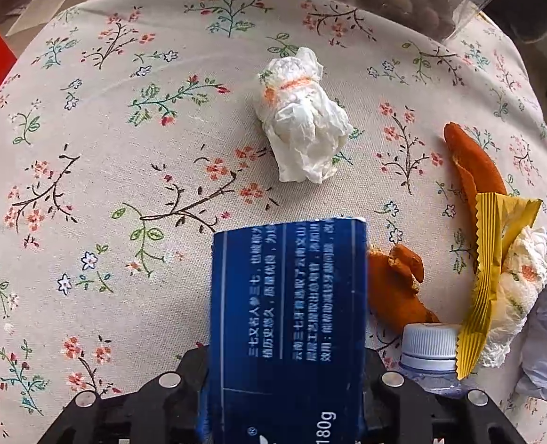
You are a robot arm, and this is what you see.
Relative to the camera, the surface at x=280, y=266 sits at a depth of 2.9 inches.
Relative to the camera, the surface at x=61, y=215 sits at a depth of 4.6 inches.
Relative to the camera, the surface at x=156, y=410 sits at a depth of 2.4 inches.
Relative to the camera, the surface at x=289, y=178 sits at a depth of 4.7 inches.
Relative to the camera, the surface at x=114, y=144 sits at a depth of 5.0 inches.
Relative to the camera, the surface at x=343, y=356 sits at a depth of 2.6 inches.
